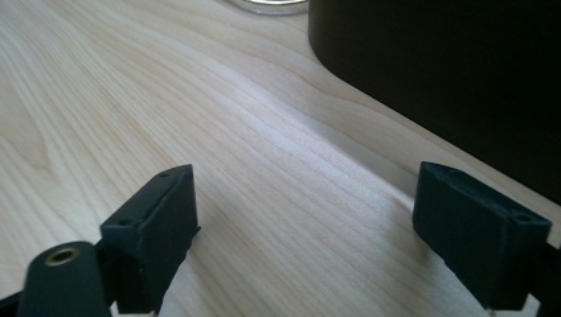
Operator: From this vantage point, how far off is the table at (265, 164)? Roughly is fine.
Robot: ~12 centimeters
